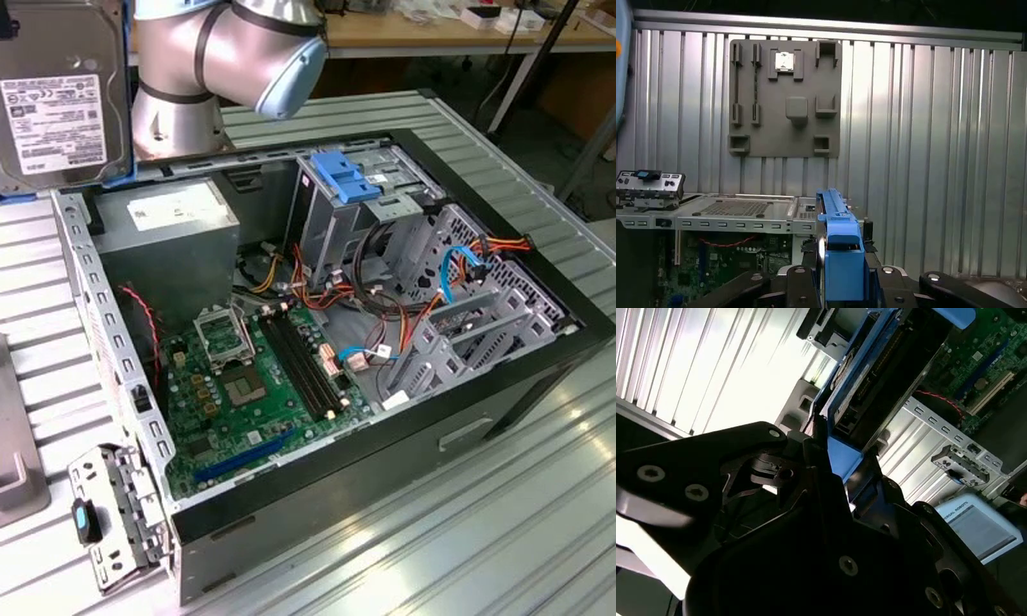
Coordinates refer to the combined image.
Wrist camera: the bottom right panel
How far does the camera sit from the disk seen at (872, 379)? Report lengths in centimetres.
around 13.0 centimetres
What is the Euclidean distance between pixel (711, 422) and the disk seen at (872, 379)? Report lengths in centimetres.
around 45.6 centimetres
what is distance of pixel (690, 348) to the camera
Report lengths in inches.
around 17.4 inches
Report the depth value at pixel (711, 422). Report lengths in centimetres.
around 51.1 centimetres
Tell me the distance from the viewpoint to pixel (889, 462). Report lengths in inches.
around 21.2 inches
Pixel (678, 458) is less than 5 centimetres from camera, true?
nope
